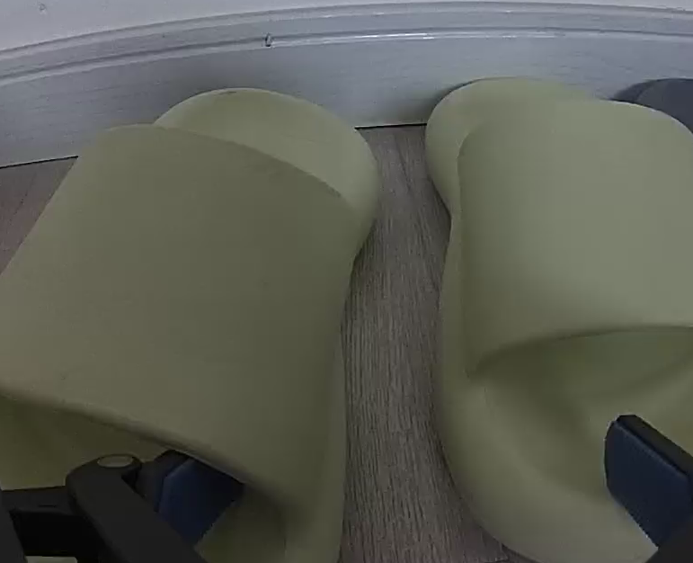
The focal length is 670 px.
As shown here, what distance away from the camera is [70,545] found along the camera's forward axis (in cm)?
8.0

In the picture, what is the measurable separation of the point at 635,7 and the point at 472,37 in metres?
0.102

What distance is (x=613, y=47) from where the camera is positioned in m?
0.350

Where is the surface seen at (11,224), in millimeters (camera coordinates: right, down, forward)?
(-184, -29, 334)

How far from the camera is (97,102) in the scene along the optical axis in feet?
1.169

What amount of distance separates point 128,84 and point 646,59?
0.985 feet

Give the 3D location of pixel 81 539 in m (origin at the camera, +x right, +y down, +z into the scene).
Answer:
(-0.036, 0.034, 0.080)

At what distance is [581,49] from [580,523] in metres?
0.291

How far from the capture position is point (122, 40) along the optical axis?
0.339 m

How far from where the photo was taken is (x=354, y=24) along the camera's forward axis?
1.124 feet

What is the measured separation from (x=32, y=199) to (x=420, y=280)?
22.4 centimetres

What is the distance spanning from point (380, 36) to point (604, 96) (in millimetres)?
139

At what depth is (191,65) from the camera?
34.8 centimetres

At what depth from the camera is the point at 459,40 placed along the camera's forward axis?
13.69 inches

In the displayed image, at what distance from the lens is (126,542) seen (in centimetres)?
7.1

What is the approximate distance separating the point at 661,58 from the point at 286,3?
0.222m

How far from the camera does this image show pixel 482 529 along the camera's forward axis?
0.188 metres

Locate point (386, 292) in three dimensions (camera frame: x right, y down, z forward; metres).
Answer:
(0.017, 0.005, 0.276)
